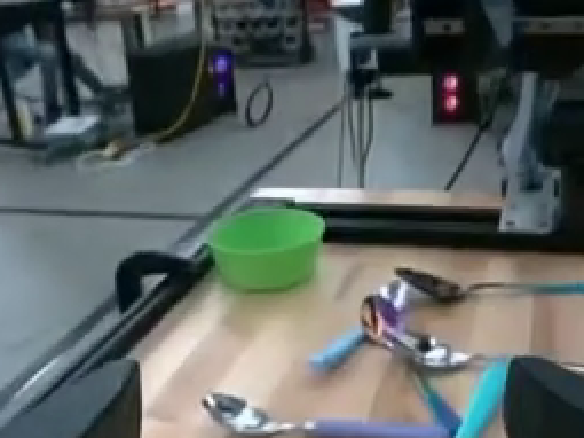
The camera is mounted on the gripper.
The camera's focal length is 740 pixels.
Query: Camera distance of the point at <60, 283>?
Result: 305.8 cm
Query: Camera distance of the point at <468, 232>?
Result: 78.2 cm
Query: Camera distance of the point at <241, 388>?
Result: 56.5 cm
Query: Camera distance of the point at <67, 209>?
Result: 385.6 cm
Query: Camera distance of the point at <292, 152>?
Result: 436.9 cm
Query: Camera distance of the point at <310, 411>?
Result: 53.1 cm
Query: Please report the distance between the lens and the point at <369, 255>.
Result: 78.3 cm
Query: Find the real distance, not the image one, between the point at <369, 255> and the point at <292, 152>.
Result: 361.2 cm
